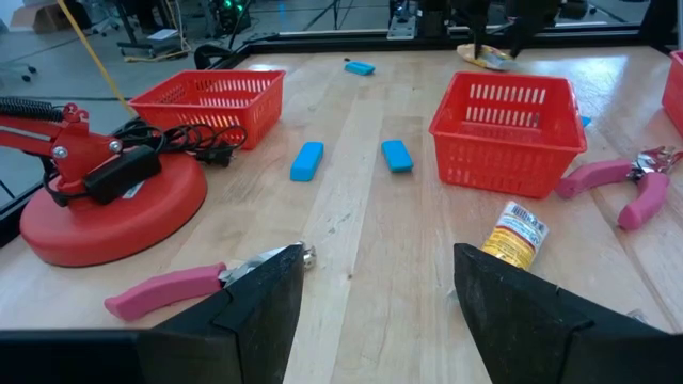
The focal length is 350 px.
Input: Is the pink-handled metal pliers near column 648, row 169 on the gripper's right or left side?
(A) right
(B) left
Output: A
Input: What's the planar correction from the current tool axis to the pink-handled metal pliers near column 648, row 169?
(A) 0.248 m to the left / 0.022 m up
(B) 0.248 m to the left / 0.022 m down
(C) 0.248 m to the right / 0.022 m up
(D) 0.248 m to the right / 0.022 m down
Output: D
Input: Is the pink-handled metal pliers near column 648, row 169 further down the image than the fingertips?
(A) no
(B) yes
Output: A
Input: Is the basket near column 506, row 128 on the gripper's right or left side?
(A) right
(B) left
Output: A
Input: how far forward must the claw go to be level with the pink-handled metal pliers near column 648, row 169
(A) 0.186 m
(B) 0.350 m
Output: A
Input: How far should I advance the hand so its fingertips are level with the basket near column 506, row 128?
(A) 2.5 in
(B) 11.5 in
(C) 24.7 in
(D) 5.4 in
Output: B
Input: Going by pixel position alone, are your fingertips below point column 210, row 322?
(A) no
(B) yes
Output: A
